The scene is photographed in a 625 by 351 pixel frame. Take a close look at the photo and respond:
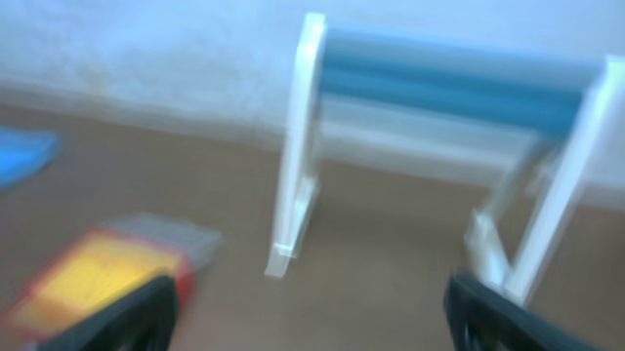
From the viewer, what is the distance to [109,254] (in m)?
0.34

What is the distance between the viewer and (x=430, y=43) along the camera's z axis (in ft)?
1.84

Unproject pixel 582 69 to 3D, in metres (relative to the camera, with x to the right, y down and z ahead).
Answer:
(0.248, -0.099, 0.289)

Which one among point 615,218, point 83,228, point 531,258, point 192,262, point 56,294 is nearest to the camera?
point 56,294

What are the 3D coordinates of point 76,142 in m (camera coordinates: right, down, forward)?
(-0.449, -0.068, 0.609)

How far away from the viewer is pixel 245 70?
0.65m

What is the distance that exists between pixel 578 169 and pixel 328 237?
11.81 inches

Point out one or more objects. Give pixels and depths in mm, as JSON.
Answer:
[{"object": "stand", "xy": [459, 93], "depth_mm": 314}, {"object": "tip box", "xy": [93, 273], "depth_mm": 321}]

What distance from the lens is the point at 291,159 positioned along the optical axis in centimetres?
37.3

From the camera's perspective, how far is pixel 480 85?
1.011 ft

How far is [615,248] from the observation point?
500mm

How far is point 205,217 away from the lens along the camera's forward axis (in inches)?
18.85

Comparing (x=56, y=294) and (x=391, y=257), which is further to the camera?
(x=391, y=257)

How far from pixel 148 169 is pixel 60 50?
404mm

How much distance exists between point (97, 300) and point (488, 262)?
18.43 inches

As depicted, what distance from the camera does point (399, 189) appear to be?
1.894ft

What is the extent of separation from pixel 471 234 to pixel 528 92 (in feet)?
0.86

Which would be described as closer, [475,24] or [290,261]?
[290,261]
